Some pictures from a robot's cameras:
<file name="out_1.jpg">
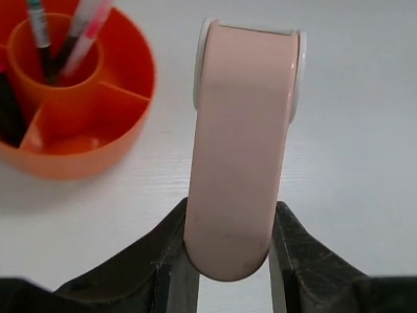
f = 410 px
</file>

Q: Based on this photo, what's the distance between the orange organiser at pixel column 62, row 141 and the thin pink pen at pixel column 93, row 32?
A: 11.8 centimeters
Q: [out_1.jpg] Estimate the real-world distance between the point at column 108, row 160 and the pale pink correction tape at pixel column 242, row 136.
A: 28.4 centimeters
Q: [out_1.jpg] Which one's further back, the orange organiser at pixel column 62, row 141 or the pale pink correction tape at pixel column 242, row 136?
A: the orange organiser
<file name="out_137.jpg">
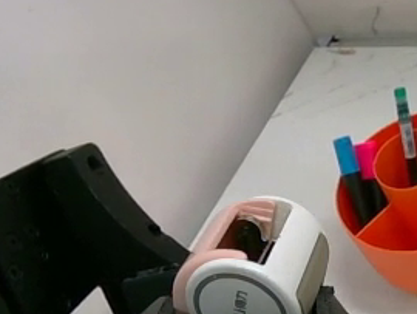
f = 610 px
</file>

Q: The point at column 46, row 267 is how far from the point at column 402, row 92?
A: 35.8 centimeters
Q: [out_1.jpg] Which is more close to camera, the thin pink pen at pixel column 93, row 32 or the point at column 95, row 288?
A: the point at column 95, row 288
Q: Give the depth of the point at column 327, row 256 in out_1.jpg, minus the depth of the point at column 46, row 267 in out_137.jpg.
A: -10.8 centimeters
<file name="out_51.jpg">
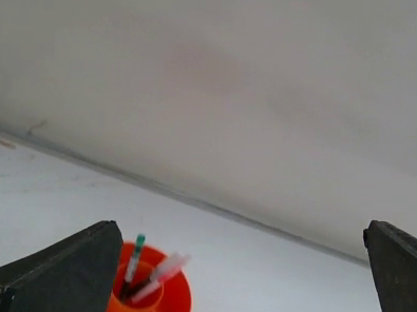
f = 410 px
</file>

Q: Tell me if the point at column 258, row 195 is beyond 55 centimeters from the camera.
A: yes
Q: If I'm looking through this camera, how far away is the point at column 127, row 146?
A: 72.6 centimeters
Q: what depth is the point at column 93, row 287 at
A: 12.9 centimeters
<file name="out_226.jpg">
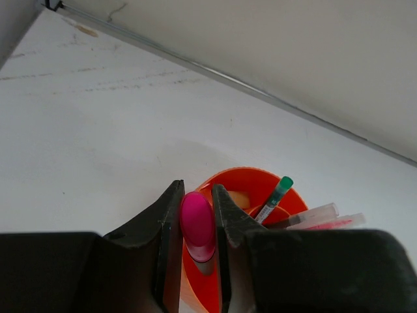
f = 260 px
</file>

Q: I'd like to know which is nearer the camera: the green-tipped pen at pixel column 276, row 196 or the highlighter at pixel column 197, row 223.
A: the highlighter
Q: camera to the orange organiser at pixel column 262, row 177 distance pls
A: 27.1 centimeters
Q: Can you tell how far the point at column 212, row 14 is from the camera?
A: 34.7 centimeters
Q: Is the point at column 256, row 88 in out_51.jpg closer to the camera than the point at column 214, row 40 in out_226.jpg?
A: no
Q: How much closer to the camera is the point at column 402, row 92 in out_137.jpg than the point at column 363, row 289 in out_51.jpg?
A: 28.7 centimeters
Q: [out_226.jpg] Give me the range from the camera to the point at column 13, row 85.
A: 29.1 centimeters
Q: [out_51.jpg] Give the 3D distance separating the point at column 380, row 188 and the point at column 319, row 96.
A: 22.6 centimeters
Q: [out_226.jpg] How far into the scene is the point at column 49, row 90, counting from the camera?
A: 30.4 centimeters
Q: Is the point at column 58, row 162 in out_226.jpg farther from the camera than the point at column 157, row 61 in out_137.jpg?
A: no
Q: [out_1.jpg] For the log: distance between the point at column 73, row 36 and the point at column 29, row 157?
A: 9.4 centimeters
